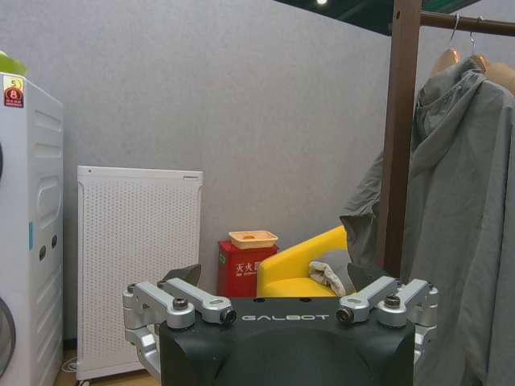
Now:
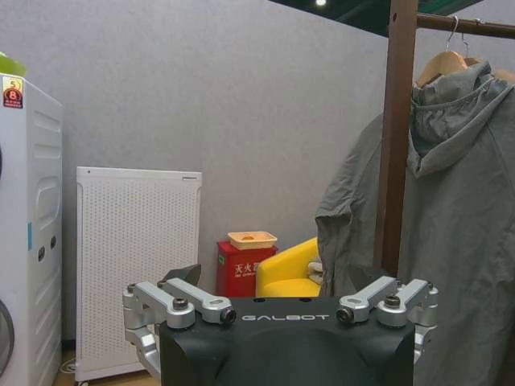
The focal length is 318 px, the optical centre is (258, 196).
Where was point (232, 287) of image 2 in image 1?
[233, 287]
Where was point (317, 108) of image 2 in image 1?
[318, 108]
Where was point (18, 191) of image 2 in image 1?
[19, 191]
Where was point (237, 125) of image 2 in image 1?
[238, 124]
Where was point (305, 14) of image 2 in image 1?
[306, 12]
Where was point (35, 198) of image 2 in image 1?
[36, 197]
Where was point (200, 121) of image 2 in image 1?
[201, 120]
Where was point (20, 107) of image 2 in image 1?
[21, 106]
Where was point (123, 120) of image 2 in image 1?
[124, 119]
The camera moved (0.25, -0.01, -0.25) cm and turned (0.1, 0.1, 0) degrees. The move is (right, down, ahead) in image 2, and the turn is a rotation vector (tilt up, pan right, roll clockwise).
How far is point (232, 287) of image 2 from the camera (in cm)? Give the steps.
Match in image 1: (233, 287)
Lens distortion: small
With the camera's turn undone = (233, 287) rotated by (-0.1, -0.1, 0) degrees = (232, 288)
Parallax in y = 288 − 287 = 1 px, too small to triangulate
Estimated depth ≈ 195.4 cm
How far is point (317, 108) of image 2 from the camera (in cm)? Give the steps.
Match in image 1: (318, 108)
Lens distortion: small
With the camera's turn undone = (318, 108) rotated by (-0.1, -0.1, 0) degrees = (317, 109)
Parallax in y = 109 − 108 = 1 px, too small to triangulate
Estimated depth ≈ 233.5 cm
